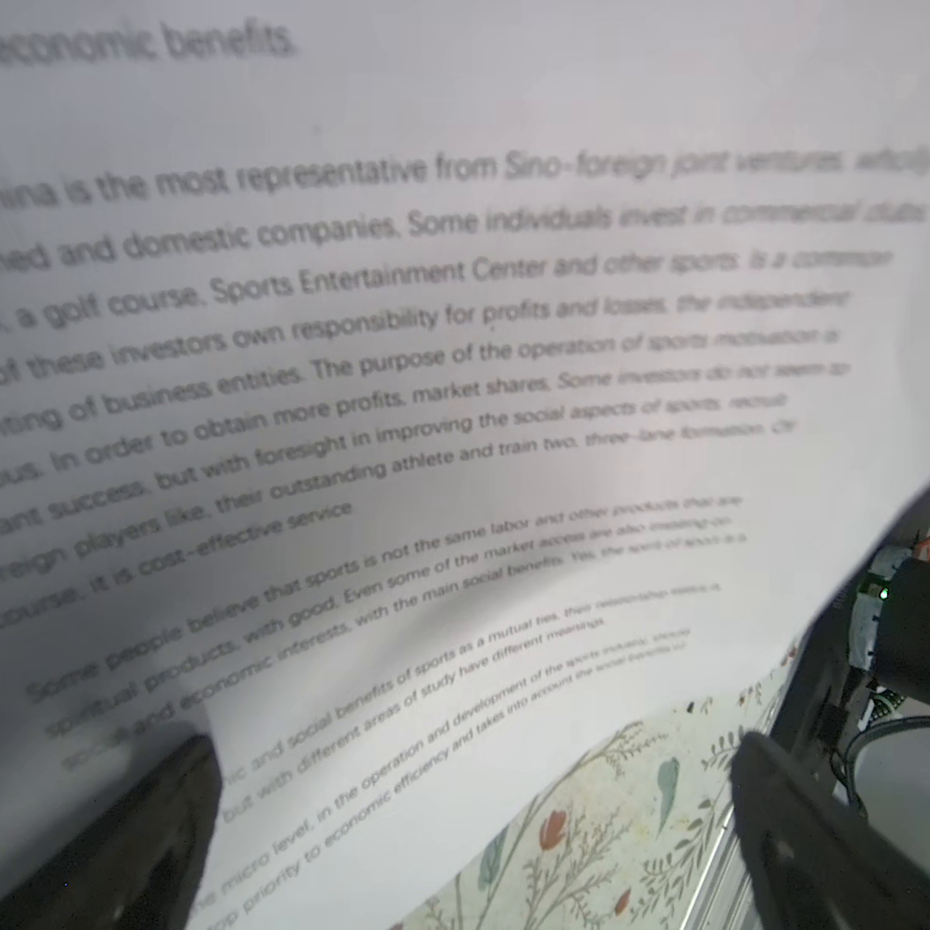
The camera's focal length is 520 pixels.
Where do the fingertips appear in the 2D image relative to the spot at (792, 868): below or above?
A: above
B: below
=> A
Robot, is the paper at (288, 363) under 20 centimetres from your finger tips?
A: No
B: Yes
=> B
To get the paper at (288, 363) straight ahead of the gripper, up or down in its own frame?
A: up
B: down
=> A
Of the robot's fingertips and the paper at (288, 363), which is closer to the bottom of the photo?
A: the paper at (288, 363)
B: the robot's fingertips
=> B
